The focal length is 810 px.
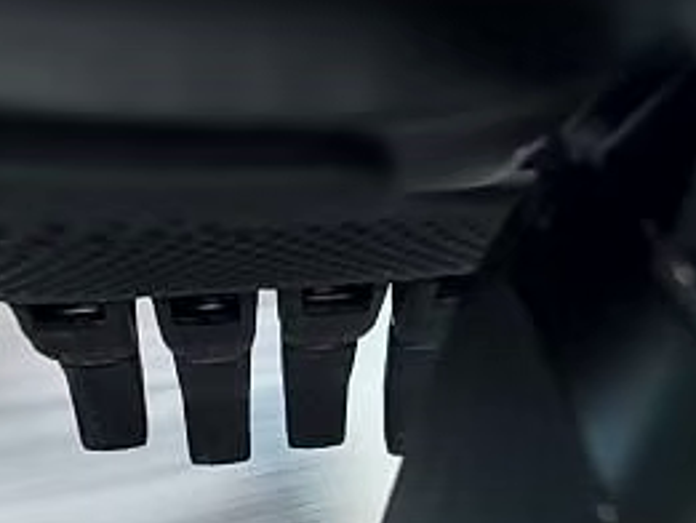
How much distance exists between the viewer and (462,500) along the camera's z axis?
2.77 inches

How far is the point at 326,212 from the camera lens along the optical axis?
0.234 feet

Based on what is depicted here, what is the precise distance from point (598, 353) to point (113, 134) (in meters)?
0.039

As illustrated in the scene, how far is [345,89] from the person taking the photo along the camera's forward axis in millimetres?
58

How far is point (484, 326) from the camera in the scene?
0.071 metres

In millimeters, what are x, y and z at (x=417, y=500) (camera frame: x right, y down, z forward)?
(7, 23, 77)

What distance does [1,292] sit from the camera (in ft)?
0.314

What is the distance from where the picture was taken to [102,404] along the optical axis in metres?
0.152

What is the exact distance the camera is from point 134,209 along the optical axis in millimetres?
68

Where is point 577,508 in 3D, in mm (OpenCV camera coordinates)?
(17, 19, 61)

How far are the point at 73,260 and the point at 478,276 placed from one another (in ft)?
0.136

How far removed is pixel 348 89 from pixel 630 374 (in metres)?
0.029

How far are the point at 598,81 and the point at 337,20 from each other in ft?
0.064

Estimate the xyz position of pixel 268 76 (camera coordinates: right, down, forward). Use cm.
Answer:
(-0.6, -1.3, 5.7)

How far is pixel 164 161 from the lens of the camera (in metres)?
0.062

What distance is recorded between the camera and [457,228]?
82mm
